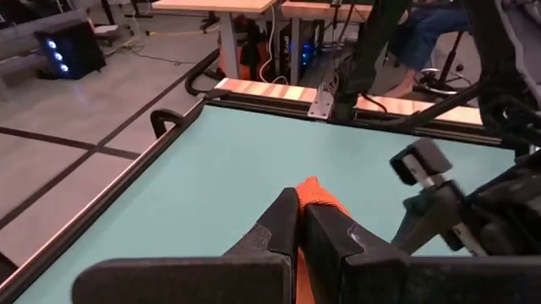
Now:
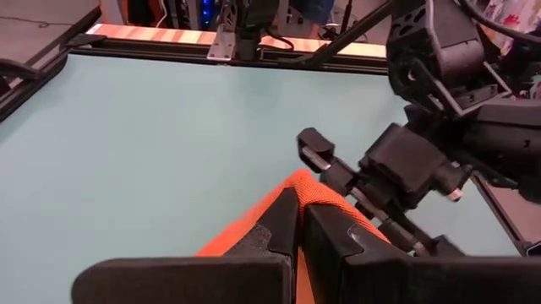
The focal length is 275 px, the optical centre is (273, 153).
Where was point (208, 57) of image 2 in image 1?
[308, 114]
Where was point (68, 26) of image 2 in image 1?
[193, 65]
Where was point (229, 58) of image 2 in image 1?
[326, 116]
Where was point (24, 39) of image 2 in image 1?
[162, 74]
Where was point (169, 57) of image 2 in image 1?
[276, 111]
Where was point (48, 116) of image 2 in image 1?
[188, 154]
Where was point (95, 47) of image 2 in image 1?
[222, 100]
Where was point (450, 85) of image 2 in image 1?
moved
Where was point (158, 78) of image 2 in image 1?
[266, 130]
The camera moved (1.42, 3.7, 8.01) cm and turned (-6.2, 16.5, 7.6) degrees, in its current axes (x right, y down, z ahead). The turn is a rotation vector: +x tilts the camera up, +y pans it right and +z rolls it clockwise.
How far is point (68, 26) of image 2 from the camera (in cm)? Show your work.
Same point in image 1: (193, 65)
Lens distortion: small
With the camera's turn undone = (193, 65) rotated by (6.2, -16.5, -7.6) degrees = (74, 34)
Disparity in y = 34 - 26 = 8 px, too small to triangulate
Estimated depth ≈ 245.3 cm
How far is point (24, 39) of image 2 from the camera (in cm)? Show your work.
Same point in image 1: (162, 74)
Lens distortion: small
With the camera's turn undone = (162, 74) rotated by (6.2, -16.5, -7.6) degrees = (32, 47)
Disparity in x = 32 - 24 = 8 px, too small to triangulate
Estimated depth ≈ 219.8 cm
